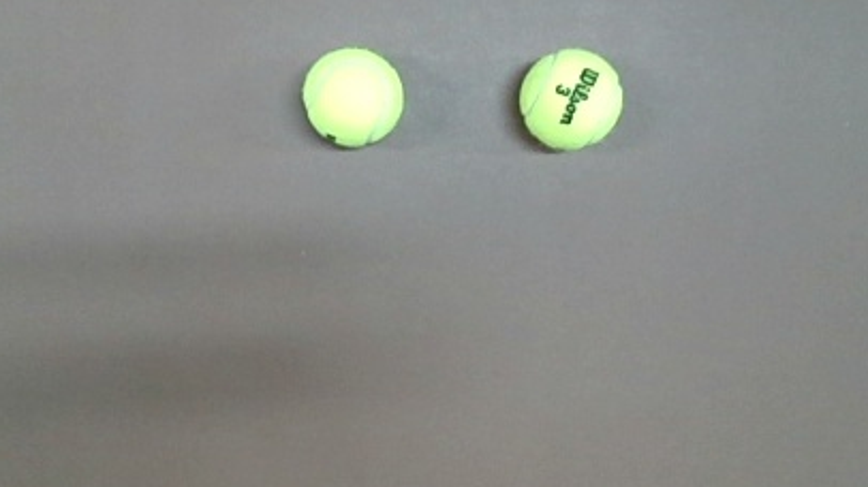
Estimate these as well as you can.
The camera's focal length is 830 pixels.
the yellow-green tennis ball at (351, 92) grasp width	6.5 centimetres
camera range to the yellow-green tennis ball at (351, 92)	53.4 centimetres
